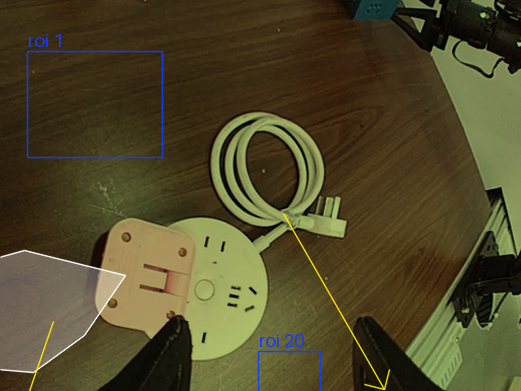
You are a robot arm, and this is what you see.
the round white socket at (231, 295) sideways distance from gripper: left 0.028 m
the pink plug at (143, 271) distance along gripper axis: 0.076 m
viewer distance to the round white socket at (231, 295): 0.225 m
